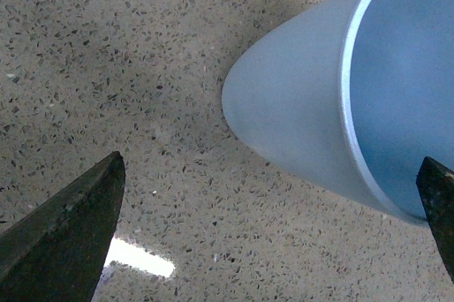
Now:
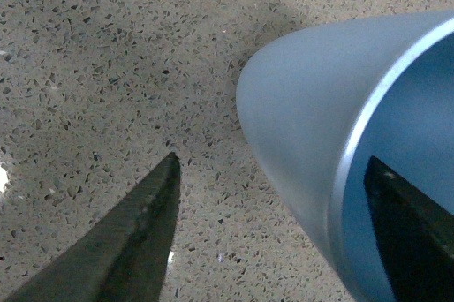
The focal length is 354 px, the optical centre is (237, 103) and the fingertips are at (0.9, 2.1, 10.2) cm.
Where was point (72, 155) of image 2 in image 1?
[76, 167]
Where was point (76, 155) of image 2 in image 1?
[79, 167]
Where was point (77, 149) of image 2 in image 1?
[80, 161]
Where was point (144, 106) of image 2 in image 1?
[140, 119]
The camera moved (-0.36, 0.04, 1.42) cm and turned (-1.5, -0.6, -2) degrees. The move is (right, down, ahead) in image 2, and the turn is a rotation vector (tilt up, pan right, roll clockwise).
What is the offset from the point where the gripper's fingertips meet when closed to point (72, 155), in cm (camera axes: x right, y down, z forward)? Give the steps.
In image 1: (76, 167)
Lens distortion: small
Corrected for the turn = (76, 167) rotated by (1.5, 0.6, 2) degrees = (79, 152)
Parallax in x = 79 − 72 = 7 px, too small to triangulate
Depth ≈ 13.6 cm
Right of the camera = (x − centre x) × depth ÷ focal length = (72 − 237) × 13.6 ÷ 354 = -6.3 cm
Down from the camera = (y − centre y) × depth ÷ focal length = (155 − 103) × 13.6 ÷ 354 = 2.0 cm
Offset = (right, down, depth) − fingertips = (-6.3, 2.0, 13.6) − (0.9, 2.1, 10.2) = (-7.2, -0.1, 3.4) cm
Between the fingers? no
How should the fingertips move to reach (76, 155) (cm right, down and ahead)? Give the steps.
In image 1: (79, 167)
Lens distortion: small
Corrected for the turn = (79, 167) rotated by (1.5, 0.6, 2) degrees = (82, 152)
Parallax in x = 82 − 76 = 6 px, too small to triangulate
Depth ≈ 13.7 cm
Right of the camera = (x − centre x) × depth ÷ focal length = (76 − 237) × 13.7 ÷ 354 = -6.2 cm
Down from the camera = (y − centre y) × depth ÷ focal length = (155 − 103) × 13.7 ÷ 354 = 2.0 cm
Offset = (right, down, depth) − fingertips = (-6.2, 2.0, 13.7) − (0.9, 2.1, 10.2) = (-7.1, -0.1, 3.5) cm
Between the fingers? no
